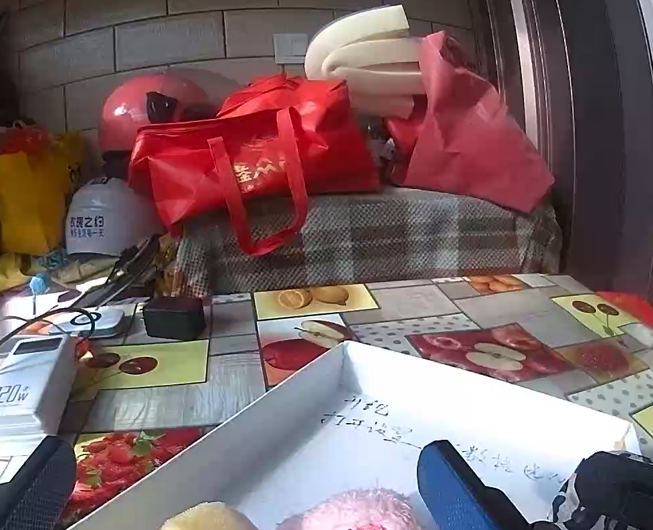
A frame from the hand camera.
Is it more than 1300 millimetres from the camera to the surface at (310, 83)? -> no
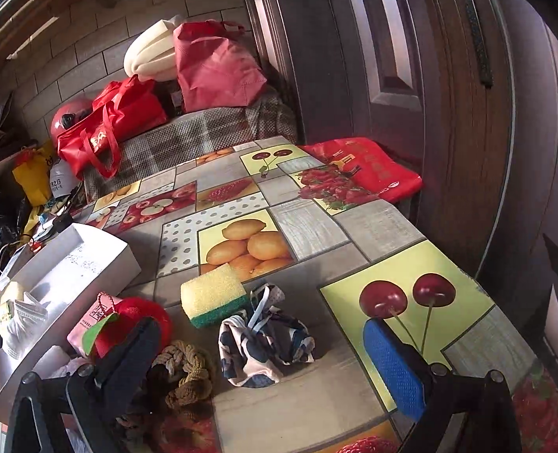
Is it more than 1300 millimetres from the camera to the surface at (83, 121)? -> no
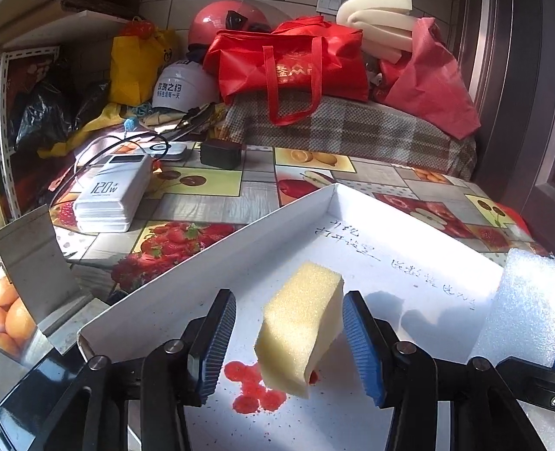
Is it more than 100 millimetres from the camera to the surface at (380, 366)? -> no
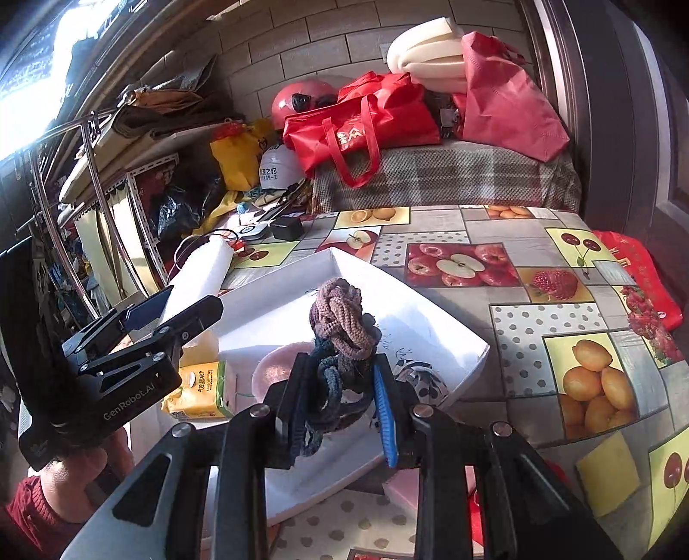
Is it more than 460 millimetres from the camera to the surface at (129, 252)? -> yes
